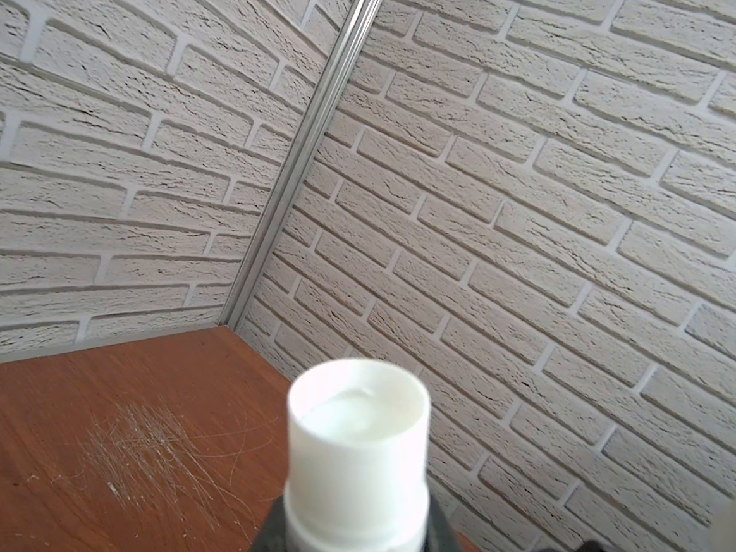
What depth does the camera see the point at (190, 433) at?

Roughly 52.2 centimeters.

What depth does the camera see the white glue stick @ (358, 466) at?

Roughly 6.3 centimeters.

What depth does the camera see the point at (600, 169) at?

Roughly 58.2 centimeters.

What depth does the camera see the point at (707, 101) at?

Roughly 53.1 centimeters.

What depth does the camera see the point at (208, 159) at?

Roughly 62.9 centimeters.

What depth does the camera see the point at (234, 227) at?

Roughly 74.6 centimeters.

